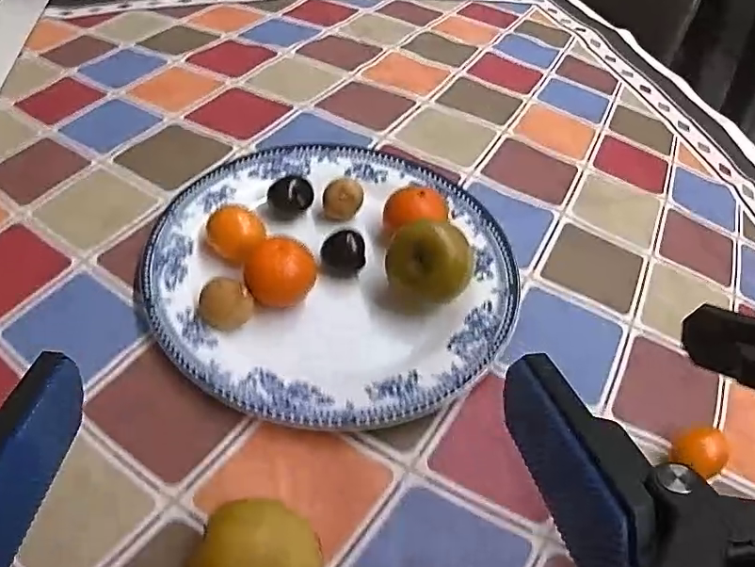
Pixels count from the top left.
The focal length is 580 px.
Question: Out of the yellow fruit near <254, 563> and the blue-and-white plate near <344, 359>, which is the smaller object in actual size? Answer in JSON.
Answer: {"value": "yellow fruit"}

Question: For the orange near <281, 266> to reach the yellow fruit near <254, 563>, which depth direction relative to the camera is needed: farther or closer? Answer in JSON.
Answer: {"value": "closer"}

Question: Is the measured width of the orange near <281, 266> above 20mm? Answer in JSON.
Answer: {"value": true}

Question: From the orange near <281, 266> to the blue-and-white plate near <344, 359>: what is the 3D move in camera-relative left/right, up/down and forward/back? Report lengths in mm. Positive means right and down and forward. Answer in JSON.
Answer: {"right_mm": 33, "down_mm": 48, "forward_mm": -10}

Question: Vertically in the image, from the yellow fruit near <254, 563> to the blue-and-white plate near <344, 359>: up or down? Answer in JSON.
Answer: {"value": "up"}

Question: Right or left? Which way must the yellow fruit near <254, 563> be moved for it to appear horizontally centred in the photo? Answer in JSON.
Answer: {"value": "right"}

